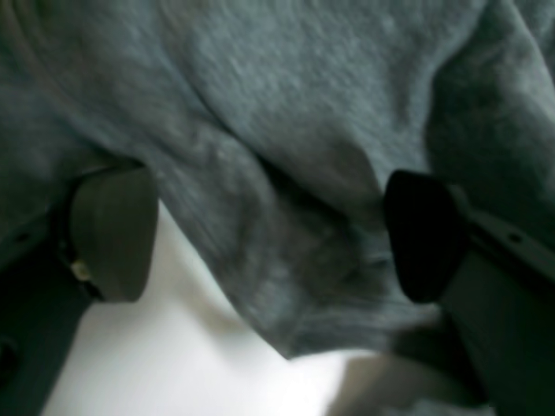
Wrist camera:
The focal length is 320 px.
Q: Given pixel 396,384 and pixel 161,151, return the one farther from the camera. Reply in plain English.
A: Pixel 396,384 is deeper.
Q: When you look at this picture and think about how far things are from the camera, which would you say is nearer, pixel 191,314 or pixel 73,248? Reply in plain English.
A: That's pixel 73,248.
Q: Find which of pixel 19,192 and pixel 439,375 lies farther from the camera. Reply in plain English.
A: Pixel 439,375 is further away.
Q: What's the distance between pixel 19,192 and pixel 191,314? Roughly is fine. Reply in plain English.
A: Roughly 0.06 m in a straight line.
